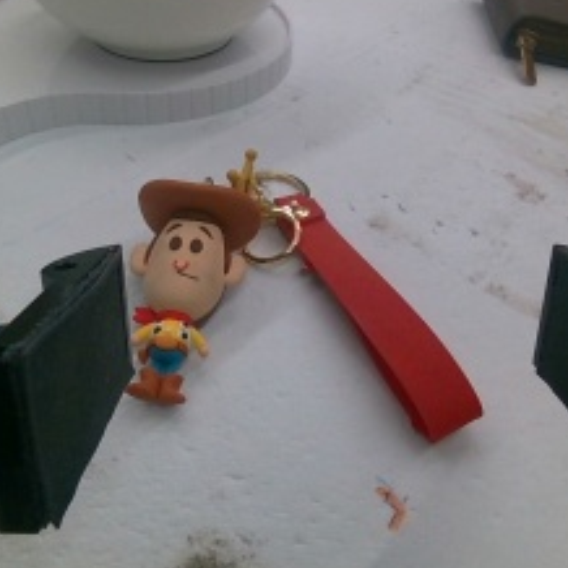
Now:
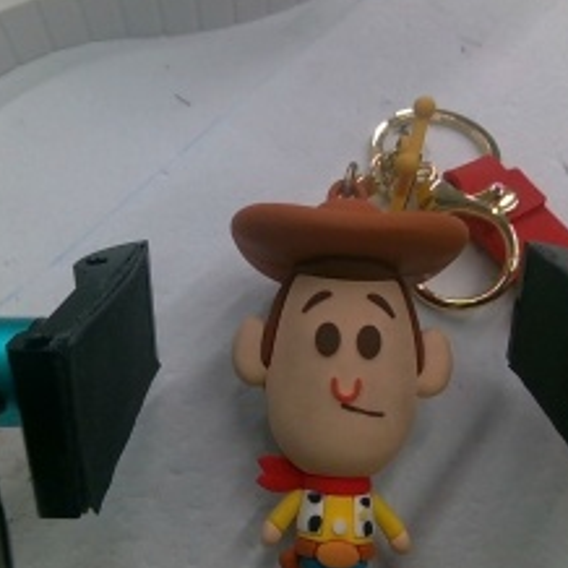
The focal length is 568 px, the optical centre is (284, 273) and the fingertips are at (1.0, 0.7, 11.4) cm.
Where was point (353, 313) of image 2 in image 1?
[190, 233]
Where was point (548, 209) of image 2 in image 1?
[327, 220]
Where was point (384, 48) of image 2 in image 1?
[259, 141]
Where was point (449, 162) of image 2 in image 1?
[277, 193]
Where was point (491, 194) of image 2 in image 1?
[291, 206]
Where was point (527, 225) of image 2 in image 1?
[312, 225]
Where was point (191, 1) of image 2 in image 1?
[143, 106]
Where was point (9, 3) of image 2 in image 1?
[34, 96]
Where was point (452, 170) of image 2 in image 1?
[277, 197]
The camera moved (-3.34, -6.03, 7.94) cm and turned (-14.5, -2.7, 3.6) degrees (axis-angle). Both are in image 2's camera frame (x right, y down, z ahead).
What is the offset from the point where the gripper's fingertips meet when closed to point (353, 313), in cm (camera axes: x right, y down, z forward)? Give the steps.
Match in image 1: (190, 233)
Lens distortion: small
Corrected for the turn = (190, 233) rotated by (14.5, 2.7, -3.6) degrees = (206, 89)
Disparity in y = 89 - 313 = -224 px
Pixels from centre = 89 - 273 = -184 px
Depth = (focal length * move down - pixels from centre * move ahead) / disparity = (568 * (-6.03) - (-184) * 7.94) / (-224) = (-3425.04 - (-1460.96)) / (-224) = -1964.08 / (-224) = 8.8 cm
Right of the camera = (x - centre x) * depth / focal length = (353 - 284) * 8.8 / 568 = 1.1 cm
Down from the camera = (y - centre y) * depth / focal length = (313 - 273) * 8.8 / 568 = 0.6 cm
From the fingertips = (right, down, depth) - fingertips = (1.1, 0.6, 8.8) - (1.0, 0.7, 11.4) = (0.1, -0.1, -2.6) cm
Between the fingers? yes
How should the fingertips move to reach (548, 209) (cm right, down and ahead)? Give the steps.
Match in image 1: (327, 220)
Lens distortion: small
Corrected for the turn = (327, 220) rotated by (14.5, 2.7, -3.6) degrees = (349, 64)
Disparity in x = 349 - 548 = -199 px
Pixels from centre = 349 - 284 = 65 px
Depth = (focal length * move right - pixels from centre * move ahead) / disparity = (568 * (-3.34) - 65 * 7.94) / (-199) = (-1897.12 - 516.1) / (-199) = -2413.22 / (-199) = 12.1 cm
Right of the camera = (x - centre x) * depth / focal length = (548 - 284) * 12.1 / 568 = 5.6 cm
Down from the camera = (y - centre y) * depth / focal length = (209 - 273) * 12.1 / 568 = -1.4 cm
From the fingertips = (right, down, depth) - fingertips = (5.6, -1.4, 12.1) - (1.0, 0.7, 11.4) = (4.6, -2.1, 0.7) cm
Between the fingers? maybe
